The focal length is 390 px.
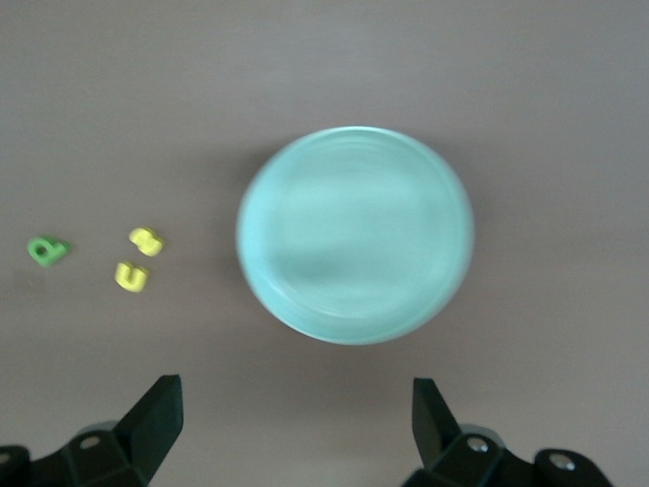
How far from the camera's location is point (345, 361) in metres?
0.41

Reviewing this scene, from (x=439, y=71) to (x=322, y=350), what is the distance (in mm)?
283

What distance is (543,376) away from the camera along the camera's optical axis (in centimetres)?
41.7

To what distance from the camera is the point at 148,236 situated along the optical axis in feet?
1.18

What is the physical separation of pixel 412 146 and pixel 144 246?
0.26 meters

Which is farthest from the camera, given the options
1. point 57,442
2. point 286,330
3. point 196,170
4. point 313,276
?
point 57,442

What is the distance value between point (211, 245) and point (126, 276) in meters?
0.09

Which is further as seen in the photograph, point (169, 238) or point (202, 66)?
point (169, 238)

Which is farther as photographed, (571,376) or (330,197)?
(571,376)

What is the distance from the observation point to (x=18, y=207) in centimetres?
35.6

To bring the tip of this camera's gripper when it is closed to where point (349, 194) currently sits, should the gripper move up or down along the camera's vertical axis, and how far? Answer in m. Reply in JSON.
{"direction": "up", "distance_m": 0.105}

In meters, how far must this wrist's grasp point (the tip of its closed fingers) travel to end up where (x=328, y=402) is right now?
0.29

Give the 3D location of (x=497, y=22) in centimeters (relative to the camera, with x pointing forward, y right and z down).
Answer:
(31.0, 13.6, -17.7)

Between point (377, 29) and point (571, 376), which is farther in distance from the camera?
point (571, 376)

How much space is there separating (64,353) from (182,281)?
15.7 cm

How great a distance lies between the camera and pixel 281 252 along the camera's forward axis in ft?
1.19

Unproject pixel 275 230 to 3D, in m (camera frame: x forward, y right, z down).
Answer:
(0.356, -0.047, -0.013)

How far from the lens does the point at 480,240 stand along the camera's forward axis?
0.37m

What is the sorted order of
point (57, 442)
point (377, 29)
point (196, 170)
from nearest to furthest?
1. point (377, 29)
2. point (196, 170)
3. point (57, 442)

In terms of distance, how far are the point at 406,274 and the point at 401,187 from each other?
0.08 meters

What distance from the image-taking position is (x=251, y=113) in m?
0.33

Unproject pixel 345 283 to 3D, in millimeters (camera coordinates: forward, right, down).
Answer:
(375, 17, 37)

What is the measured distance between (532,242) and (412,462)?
0.28 meters

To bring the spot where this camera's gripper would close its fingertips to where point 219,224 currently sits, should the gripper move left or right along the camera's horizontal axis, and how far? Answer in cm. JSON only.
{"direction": "left", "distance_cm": 8.8}

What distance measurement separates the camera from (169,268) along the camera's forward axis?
0.38 metres

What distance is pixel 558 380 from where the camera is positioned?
0.42 m

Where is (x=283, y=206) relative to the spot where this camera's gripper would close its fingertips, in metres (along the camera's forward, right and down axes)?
(0.186, -0.028, -0.094)
